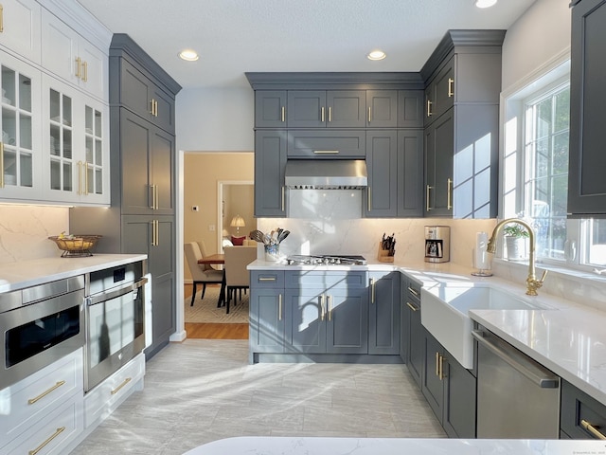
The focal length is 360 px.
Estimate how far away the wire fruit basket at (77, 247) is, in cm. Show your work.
Edges: (48, 237), (101, 237)
True size ≈ 37.4 cm
Size in the image = 101 − 48 = 53 px
Distance from the camera = focal length × true size ÷ size in the image = 360 × 37.4 ÷ 53 = 254.0 cm
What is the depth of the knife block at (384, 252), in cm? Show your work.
Edges: (382, 242), (382, 262)
True size ≈ 20.3 cm
Size in the image = 262 − 242 = 20 px
Distance from the camera = focal length × true size ÷ size in the image = 360 × 20.3 ÷ 20 = 365.4 cm
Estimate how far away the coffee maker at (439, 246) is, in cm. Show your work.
Edges: (437, 225), (437, 262)
True size ≈ 36.7 cm
Size in the image = 262 − 225 = 37 px
Distance from the camera = focal length × true size ÷ size in the image = 360 × 36.7 ÷ 37 = 357.1 cm
